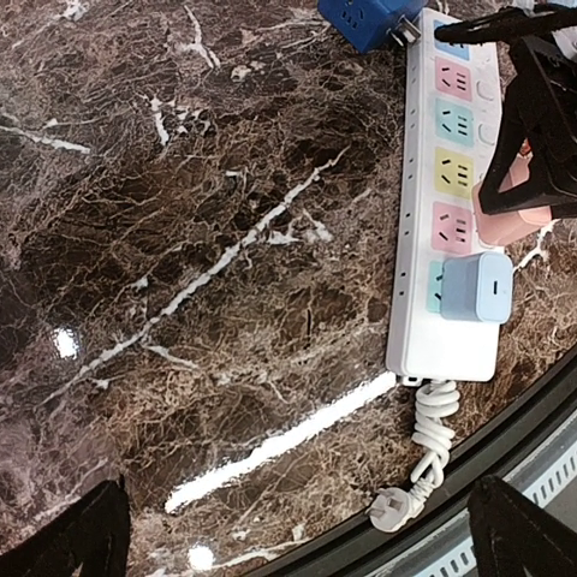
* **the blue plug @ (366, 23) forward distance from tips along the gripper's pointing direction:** 0.26 meters.
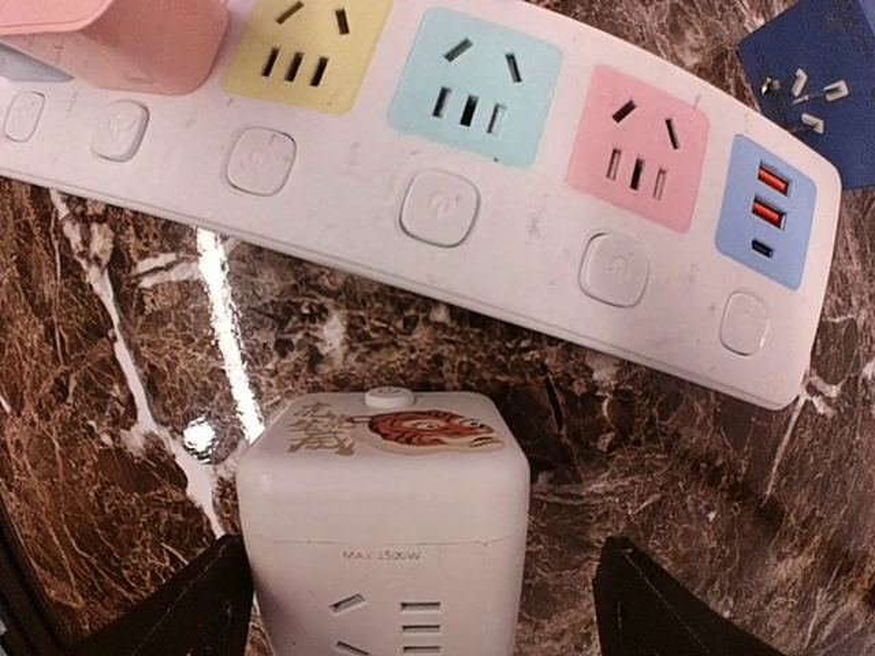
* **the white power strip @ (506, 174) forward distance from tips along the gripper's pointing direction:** 0.04 meters.
